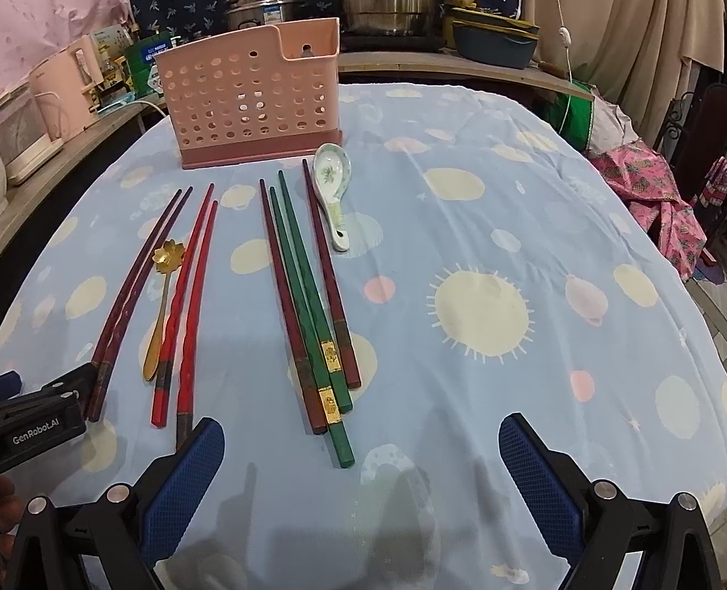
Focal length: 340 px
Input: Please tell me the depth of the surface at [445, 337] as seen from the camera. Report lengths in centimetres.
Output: 18.3cm
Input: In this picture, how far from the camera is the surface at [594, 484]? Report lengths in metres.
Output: 0.062m
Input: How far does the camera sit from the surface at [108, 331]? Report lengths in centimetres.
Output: 19.1cm
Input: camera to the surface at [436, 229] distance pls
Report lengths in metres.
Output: 0.241m
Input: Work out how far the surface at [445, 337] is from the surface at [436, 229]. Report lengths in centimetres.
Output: 9.1cm
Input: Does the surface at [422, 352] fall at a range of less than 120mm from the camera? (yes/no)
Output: no
